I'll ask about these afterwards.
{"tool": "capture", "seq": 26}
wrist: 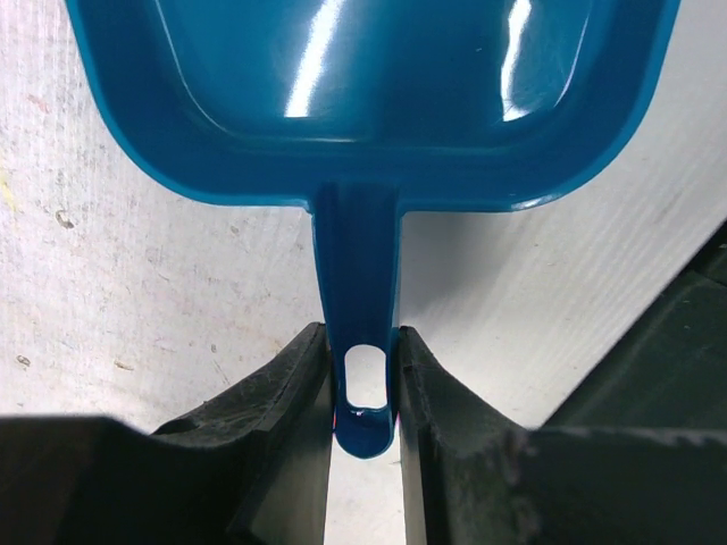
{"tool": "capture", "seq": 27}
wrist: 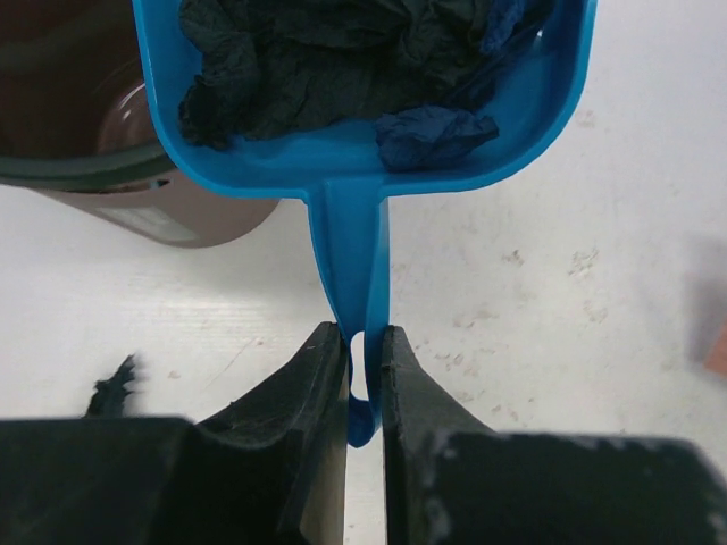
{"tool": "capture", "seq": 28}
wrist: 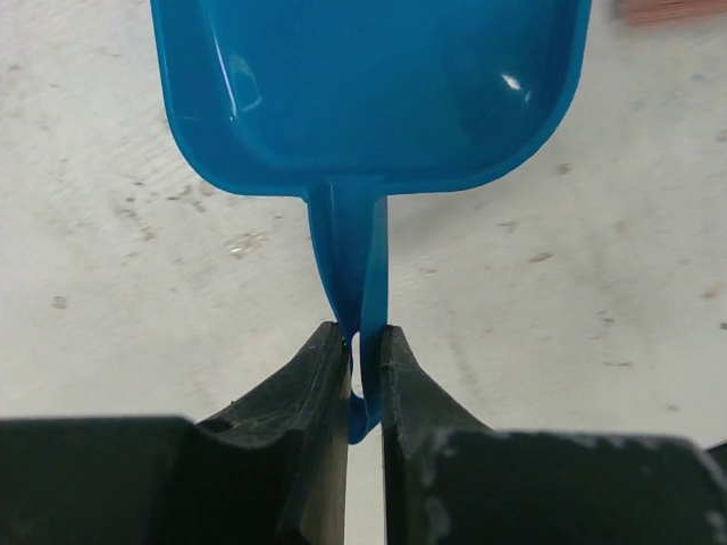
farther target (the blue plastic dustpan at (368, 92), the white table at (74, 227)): the white table
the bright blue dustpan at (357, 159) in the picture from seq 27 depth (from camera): 140 mm
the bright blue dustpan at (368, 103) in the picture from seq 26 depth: 120 mm
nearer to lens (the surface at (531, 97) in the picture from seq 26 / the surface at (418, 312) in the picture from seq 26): the surface at (531, 97) in the picture from seq 26
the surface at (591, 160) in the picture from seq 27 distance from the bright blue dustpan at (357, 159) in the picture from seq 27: 404 mm
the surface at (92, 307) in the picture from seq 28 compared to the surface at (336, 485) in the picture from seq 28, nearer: the surface at (336, 485) in the picture from seq 28
